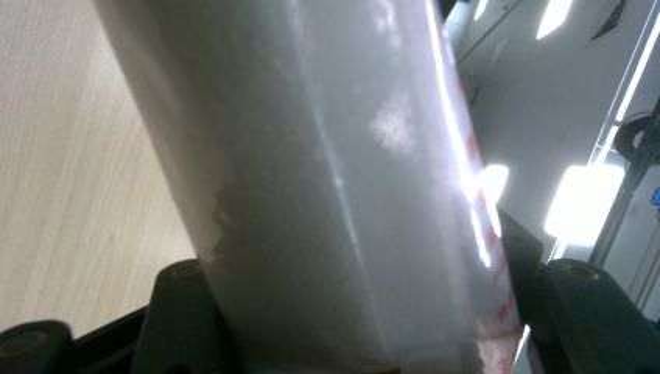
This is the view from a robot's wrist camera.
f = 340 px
Distance of pixel column 360, row 343 from camera < 10 centimetres?
yes

distance camera pixel column 179, row 279
Use centimeters.
About 7.3 centimetres from the camera.

How far off is pixel column 363, row 351 from whoever took this picture? Use centimeters.
Looks like 6.1 centimetres.

Quick one: depth of pixel column 425, row 307? Use centimeters.
It's about 6.2 centimetres away.

Camera-to-pixel column 371, row 338 range? Use centimeters.
Roughly 6.1 centimetres from the viewpoint.

Could you tell me how far apart pixel column 114, row 340 and pixel column 351, row 329 really are? Use centimeters.
Estimated: 5.0 centimetres.

Give me the range from the camera to pixel column 114, row 340. Use centimeters.
I'd estimate 7.0 centimetres.

What depth does the camera see pixel column 351, row 329 at? Use centimeters.
Its depth is about 6.1 centimetres.

